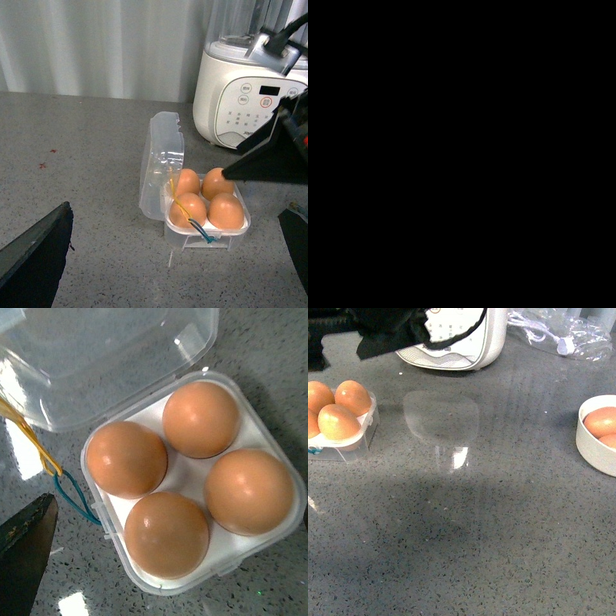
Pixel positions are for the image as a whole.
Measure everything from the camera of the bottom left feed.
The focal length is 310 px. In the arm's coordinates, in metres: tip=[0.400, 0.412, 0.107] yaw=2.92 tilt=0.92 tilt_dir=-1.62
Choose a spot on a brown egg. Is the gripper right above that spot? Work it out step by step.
Brown egg: at (167, 534)
Spot straight below the gripper: (187, 518)
Gap right in the image: about -0.009 m
Gap up in the image: about -0.007 m
Image right, in the arm's axes = (cos(yaw), sin(yaw)) = (cos(2.92), sin(2.92)) = (-0.976, 0.220)
Image up, in the arm's axes = (-sin(yaw), cos(yaw)) = (-0.220, -0.976)
Move = gap right * image right + gap up * image up = -0.009 * (-0.976, 0.220) + (-0.007) * (-0.220, -0.976) = (0.010, 0.005) m
New position = tip + move = (0.400, 0.412) + (0.010, 0.005) = (0.410, 0.417) m
Distance to move = sqrt(0.010^2 + 0.005^2) = 0.011 m
Lined up (within 0.02 m)? 0.011 < 0.02, so yes
